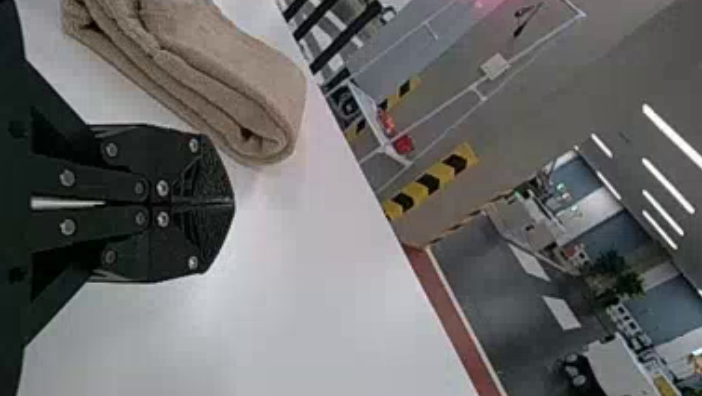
The z-distance from the camera to point (313, 51) is 4.2 m.
Measured from the camera, point (615, 326) sits behind point (267, 244) by 10.8 m.
The scene depth at point (62, 365) is 0.2 m.
From the viewpoint of this photo, point (483, 93) is 2.2 m away.
The range from the camera to point (624, 170) is 8.6 m.
In camera coordinates, point (64, 80) has a depth of 0.3 m.
Point (483, 93) and point (615, 326) are 12.1 m apart.
